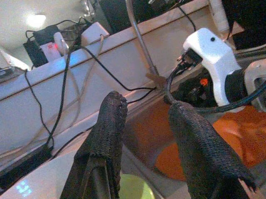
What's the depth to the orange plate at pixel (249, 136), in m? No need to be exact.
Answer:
The camera sees the orange plate at pixel (249, 136) at a depth of 0.41 meters.
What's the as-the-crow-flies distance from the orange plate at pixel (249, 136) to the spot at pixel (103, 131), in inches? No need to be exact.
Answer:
Between the orange plate at pixel (249, 136) and the spot at pixel (103, 131), the distance is 18 inches.
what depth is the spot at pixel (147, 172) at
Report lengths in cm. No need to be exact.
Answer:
The spot at pixel (147, 172) has a depth from the camera of 24 centimeters.
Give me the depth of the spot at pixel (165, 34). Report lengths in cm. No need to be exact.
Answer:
The spot at pixel (165, 34) has a depth from the camera of 64 centimeters.
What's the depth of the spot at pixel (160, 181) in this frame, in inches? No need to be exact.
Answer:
The z-distance from the camera to the spot at pixel (160, 181) is 8 inches.
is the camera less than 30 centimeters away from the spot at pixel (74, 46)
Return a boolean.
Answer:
False
